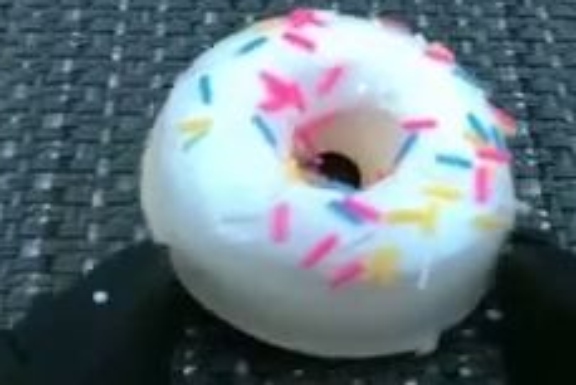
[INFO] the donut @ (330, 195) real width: 4.5 cm
